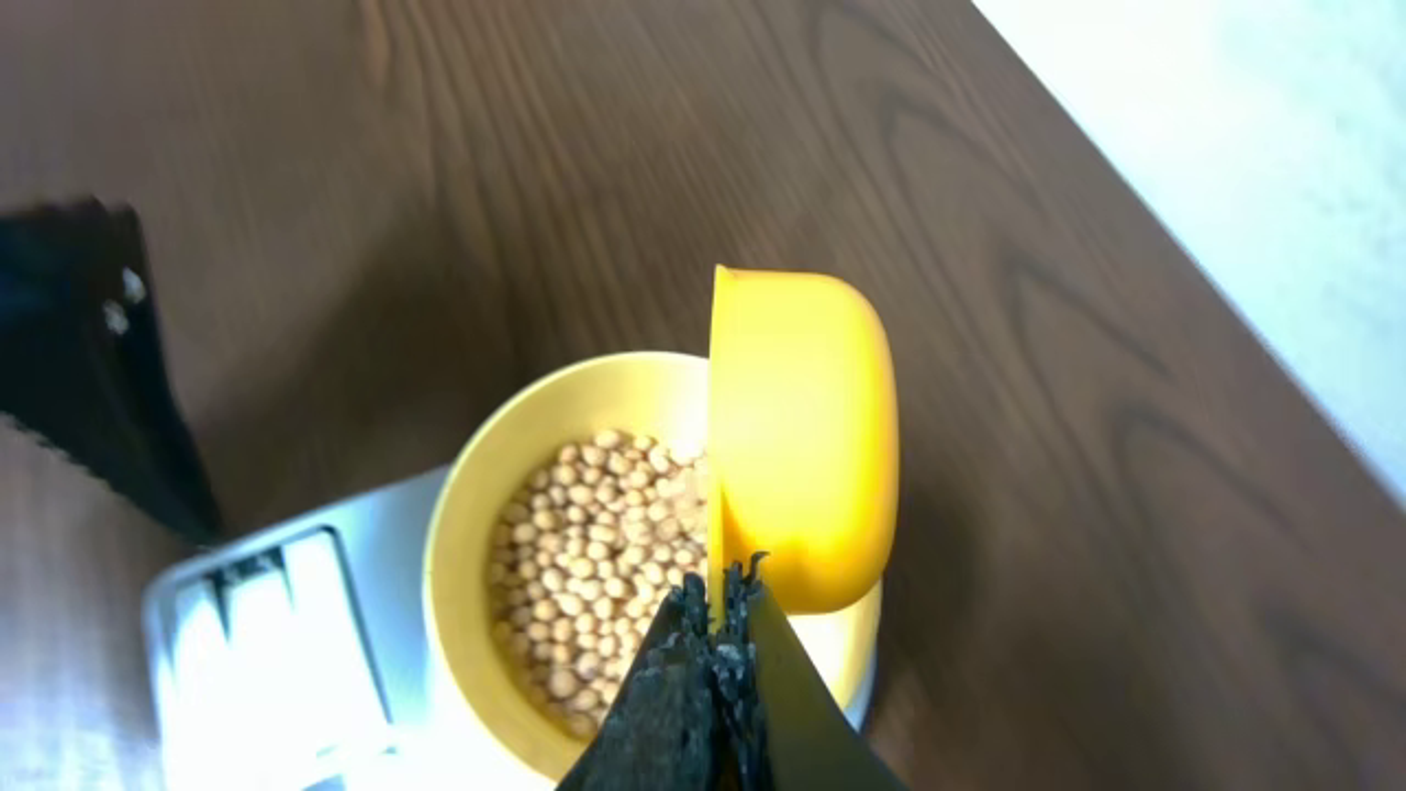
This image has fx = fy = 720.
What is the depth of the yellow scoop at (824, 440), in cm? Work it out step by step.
Real size: about 3.1 cm
Endpoints: (708, 440), (897, 440)
Size in pixels = 897 - 708 = 189 px
Distance from the camera = focal length * real size / size in pixels = 720 * 3.1 / 189 = 11.8 cm
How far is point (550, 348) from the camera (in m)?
0.296
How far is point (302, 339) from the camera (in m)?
0.281
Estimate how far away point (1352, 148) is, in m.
0.300
